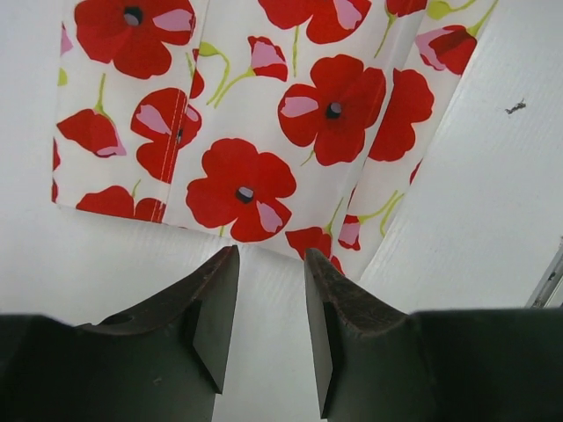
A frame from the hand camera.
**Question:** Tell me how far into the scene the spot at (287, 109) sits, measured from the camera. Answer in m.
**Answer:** 0.20 m

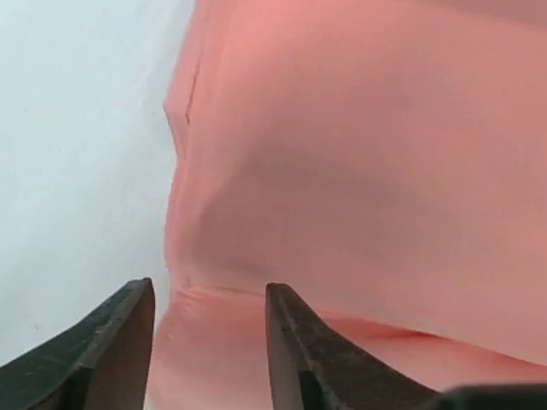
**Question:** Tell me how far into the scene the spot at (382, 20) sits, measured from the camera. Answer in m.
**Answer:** 0.16 m

